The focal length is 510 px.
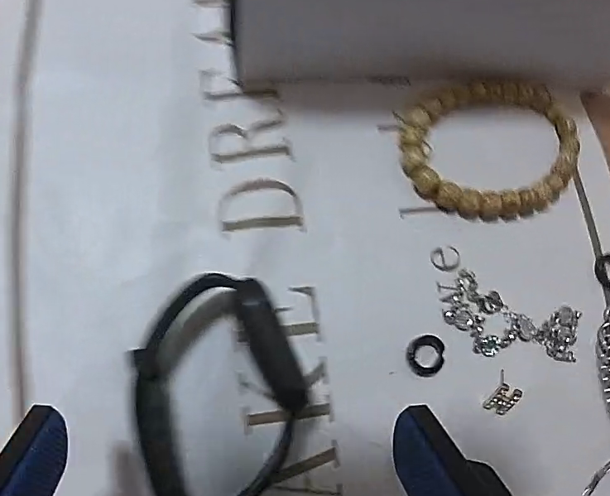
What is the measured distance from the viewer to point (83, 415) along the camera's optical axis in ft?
0.47

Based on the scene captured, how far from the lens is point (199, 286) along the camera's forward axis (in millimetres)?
163

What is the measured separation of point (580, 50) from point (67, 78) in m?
0.21

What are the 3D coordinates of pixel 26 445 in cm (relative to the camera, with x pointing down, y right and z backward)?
(3.6, -5.0, -7.7)

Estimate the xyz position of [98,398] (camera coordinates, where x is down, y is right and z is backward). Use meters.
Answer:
(0.048, -0.065, -0.147)

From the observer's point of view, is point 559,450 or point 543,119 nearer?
point 559,450

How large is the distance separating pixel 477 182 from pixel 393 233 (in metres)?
0.04

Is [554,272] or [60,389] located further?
[554,272]

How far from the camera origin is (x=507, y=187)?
7.52 inches

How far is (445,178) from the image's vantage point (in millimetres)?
188

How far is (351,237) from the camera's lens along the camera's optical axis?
175 millimetres

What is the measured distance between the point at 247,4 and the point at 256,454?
0.14 m

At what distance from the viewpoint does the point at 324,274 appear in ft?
0.56

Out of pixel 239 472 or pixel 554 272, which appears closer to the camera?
pixel 239 472

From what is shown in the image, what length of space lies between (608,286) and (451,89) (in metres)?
0.10

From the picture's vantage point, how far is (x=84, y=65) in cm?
18.3

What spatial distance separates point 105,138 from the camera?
17.4 centimetres

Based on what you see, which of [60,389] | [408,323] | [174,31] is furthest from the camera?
[174,31]

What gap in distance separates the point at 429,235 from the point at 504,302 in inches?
1.47

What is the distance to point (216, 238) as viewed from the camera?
0.17m

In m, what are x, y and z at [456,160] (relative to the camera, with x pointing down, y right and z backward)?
(-0.034, 0.060, -0.191)

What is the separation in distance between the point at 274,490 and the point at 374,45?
0.512ft

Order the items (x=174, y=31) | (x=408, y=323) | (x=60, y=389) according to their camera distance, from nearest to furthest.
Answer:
(x=60, y=389) < (x=408, y=323) < (x=174, y=31)
